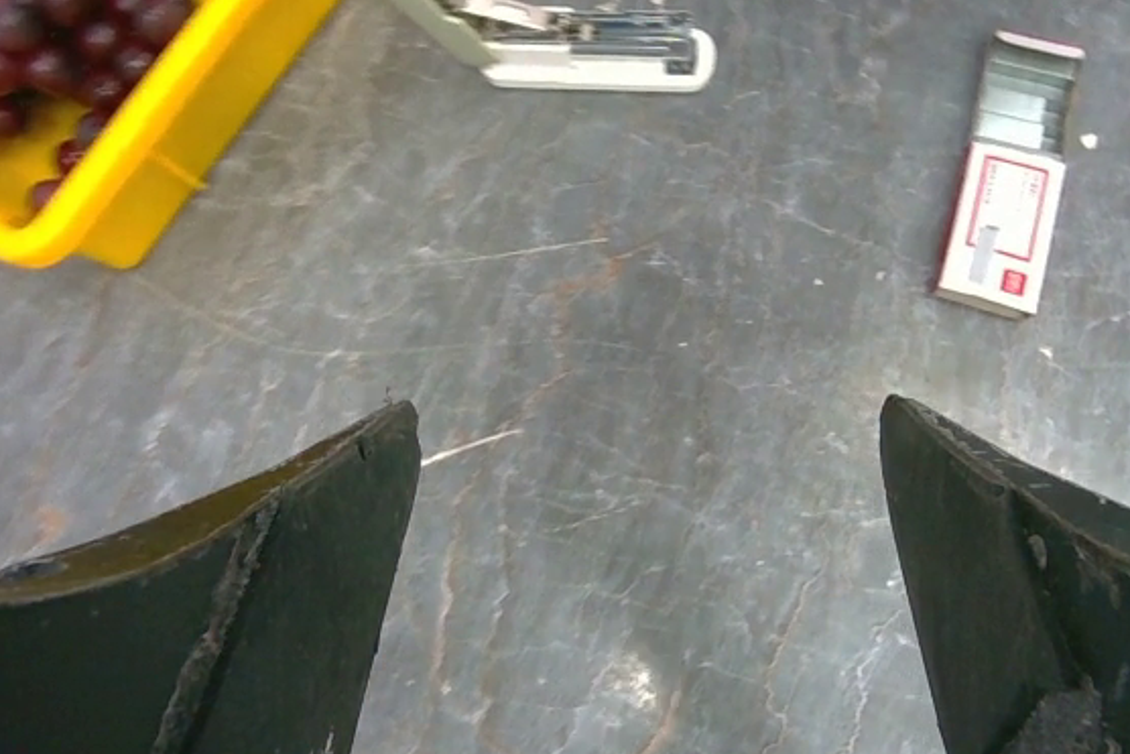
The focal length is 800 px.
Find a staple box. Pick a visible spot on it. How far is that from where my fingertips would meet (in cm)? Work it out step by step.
Where the fingertips would meet: at (646, 423), depth ≈ 14.9 cm
Staple box: at (1000, 234), depth ≈ 32.5 cm
Forward = object depth - fingertip depth = 32.5 - 14.9 = 17.6 cm
Right of the fingertips ≈ 14.3 cm
Down from the fingertips ≈ -5.4 cm
Total distance = √(forward² + right² + down²) = √(17.6² + 14.3² + (-5.4)²) = 23.3 cm
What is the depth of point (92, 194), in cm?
29.7
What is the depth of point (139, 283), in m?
0.35
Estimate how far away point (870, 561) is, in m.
0.31
